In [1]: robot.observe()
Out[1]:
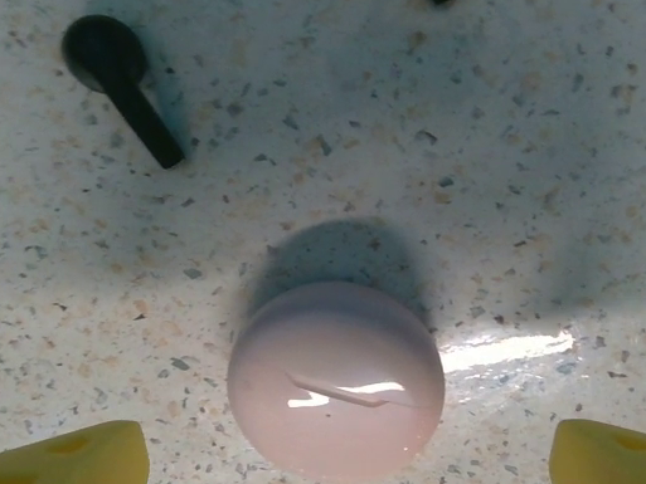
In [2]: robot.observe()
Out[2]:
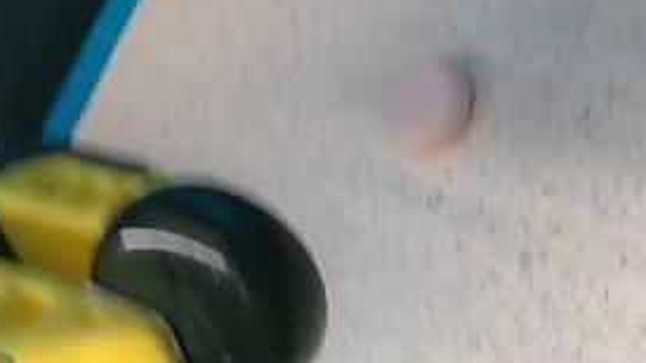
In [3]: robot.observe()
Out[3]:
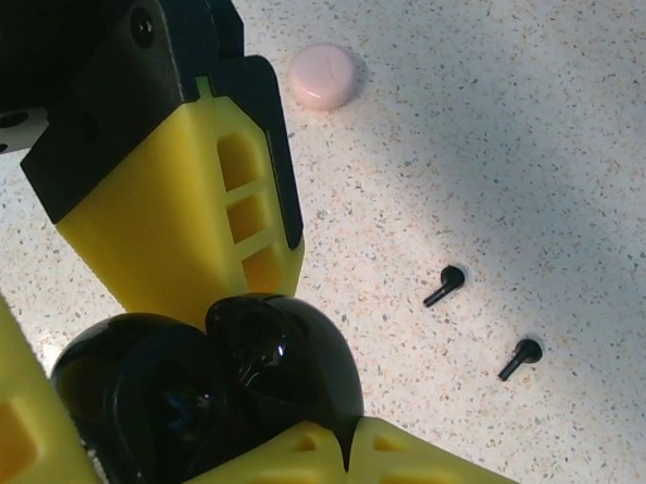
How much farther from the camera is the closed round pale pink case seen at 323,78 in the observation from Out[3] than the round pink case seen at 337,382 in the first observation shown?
23.5 cm.
